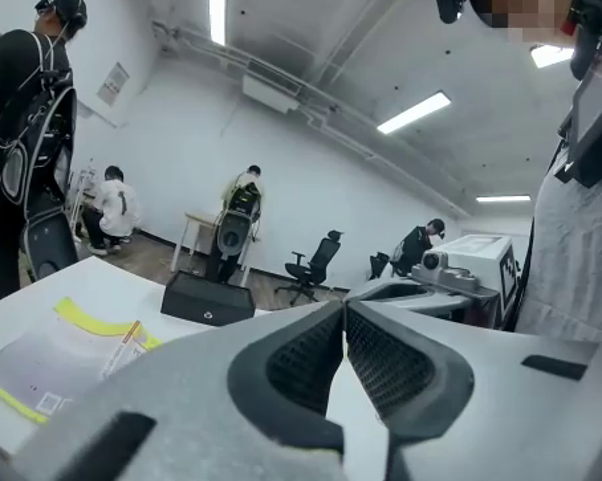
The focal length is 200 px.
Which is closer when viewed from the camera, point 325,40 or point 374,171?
point 325,40

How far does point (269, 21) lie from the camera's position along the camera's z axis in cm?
175.5

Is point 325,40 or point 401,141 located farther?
point 401,141

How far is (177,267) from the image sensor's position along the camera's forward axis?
2.574 m

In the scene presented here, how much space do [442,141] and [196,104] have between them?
4756mm

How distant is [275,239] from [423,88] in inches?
138.44

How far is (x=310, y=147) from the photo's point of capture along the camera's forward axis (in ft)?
11.426

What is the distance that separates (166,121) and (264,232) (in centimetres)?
255.7

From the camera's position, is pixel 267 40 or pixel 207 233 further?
pixel 207 233

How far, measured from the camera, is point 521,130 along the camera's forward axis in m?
1.687

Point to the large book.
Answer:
(57, 350)

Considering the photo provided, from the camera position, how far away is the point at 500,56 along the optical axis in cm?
95.1

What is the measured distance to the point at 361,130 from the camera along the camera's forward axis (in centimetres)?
344.4

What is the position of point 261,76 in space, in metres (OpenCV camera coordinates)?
(-0.682, -2.347, 2.355)

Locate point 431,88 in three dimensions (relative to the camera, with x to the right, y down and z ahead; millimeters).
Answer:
(1878, -2235, 2005)

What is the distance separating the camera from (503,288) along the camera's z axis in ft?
0.407

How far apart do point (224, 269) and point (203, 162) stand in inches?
73.80

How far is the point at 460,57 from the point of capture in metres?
1.298
